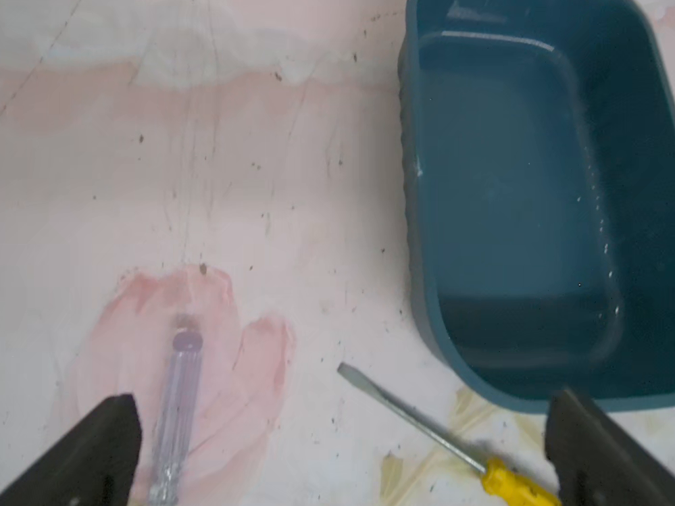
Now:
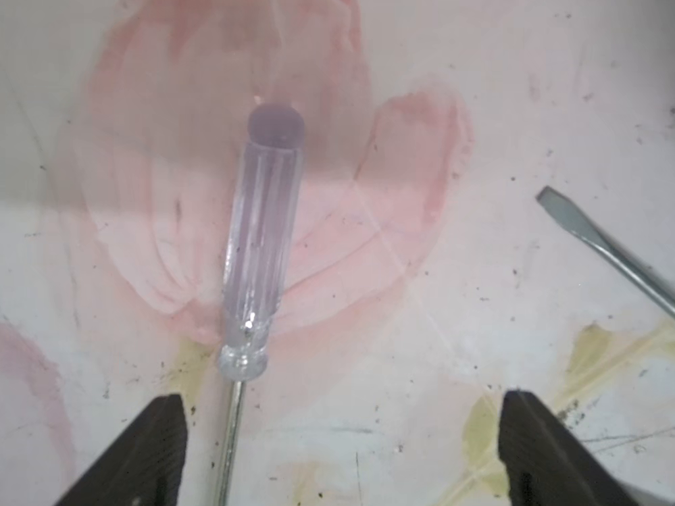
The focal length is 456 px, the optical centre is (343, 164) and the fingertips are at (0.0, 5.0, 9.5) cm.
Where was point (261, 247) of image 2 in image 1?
[176, 416]
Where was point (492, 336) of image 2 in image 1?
[326, 470]
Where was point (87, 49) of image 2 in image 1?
[93, 315]
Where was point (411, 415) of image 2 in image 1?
out of view
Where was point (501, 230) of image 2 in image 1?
[320, 392]
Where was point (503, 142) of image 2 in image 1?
[313, 339]
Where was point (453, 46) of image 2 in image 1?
[279, 292]
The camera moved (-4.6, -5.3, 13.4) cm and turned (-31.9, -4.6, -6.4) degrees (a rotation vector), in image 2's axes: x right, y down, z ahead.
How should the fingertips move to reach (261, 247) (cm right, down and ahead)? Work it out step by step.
In image 1: (176, 416)
Lens distortion: small, but non-square pixels can throw off triangulation
Depth ~ 13.9 cm
Right of the camera = (x - centre x) * depth / focal length = (261 - 343) * 13.9 / 456 = -2.5 cm
Down from the camera = (y - centre y) * depth / focal length = (247 - 164) * 13.9 / 456 = 2.5 cm
Offset = (right, down, depth) - fingertips = (-2.5, 2.5, 13.9) - (0.0, 5.0, 9.5) = (-2.5, -2.5, 4.4) cm
Between the fingers? no
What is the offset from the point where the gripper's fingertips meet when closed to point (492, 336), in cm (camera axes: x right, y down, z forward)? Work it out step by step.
In image 1: (326, 470)
Lens distortion: small, but non-square pixels can throw off triangulation
Depth ~ 15.2 cm
Right of the camera ~ 5.0 cm
Down from the camera ~ 5.4 cm
Offset = (right, down, depth) - fingertips = (5.0, 5.4, 15.2) - (0.0, 5.0, 9.5) = (5.0, 0.4, 5.7) cm
Between the fingers? no
